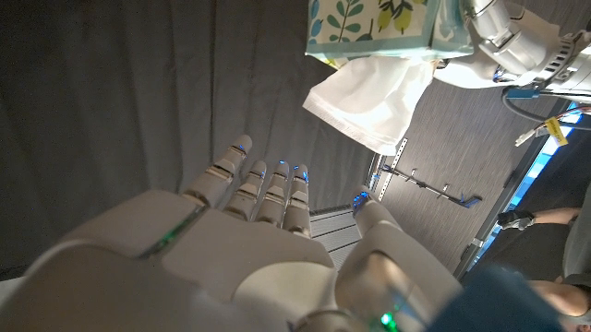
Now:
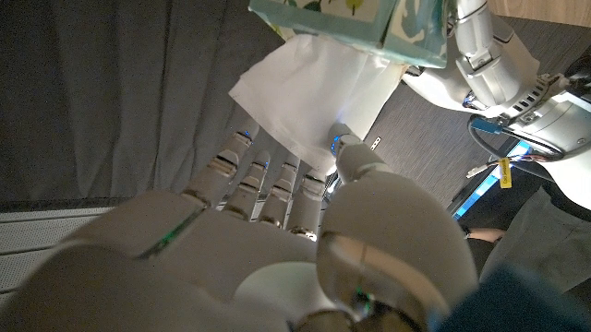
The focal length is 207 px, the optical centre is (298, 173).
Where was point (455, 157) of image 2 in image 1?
[495, 140]
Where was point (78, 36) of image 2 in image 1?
[150, 106]
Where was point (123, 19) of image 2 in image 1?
[180, 86]
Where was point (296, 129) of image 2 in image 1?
[365, 119]
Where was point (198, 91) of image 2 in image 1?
[239, 129]
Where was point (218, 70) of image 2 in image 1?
[253, 108]
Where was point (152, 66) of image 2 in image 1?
[203, 117]
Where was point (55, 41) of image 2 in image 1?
[136, 114]
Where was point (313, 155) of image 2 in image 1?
[381, 136]
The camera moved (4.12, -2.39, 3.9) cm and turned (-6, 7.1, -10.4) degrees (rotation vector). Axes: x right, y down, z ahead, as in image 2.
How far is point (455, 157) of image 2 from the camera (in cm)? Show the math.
Match in image 1: (495, 140)
Lens distortion: small
With the camera's turn undone = (495, 140) rotated by (6, -7.1, 10.4) degrees = (457, 153)
Disparity in y = 153 - 157 = -4 px, too small to triangulate
Estimated depth ≈ 159.3 cm
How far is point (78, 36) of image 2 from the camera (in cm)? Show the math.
Match in image 1: (150, 106)
Lens distortion: small, but non-square pixels can throw off triangulation
Estimated depth ≈ 39.7 cm
